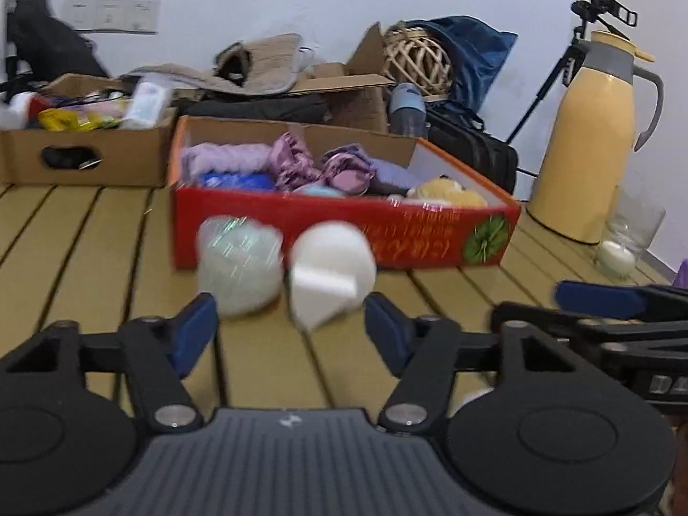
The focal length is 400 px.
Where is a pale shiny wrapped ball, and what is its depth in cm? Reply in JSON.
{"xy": [239, 269], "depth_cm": 23.5}
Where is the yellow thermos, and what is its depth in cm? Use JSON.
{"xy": [586, 147], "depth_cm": 43.3}
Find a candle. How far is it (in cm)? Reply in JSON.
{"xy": [623, 242], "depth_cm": 37.0}
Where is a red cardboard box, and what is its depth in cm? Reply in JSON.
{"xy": [342, 221], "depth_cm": 29.8}
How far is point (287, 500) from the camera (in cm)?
4.2
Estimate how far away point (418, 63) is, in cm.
88.1
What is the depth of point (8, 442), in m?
0.042
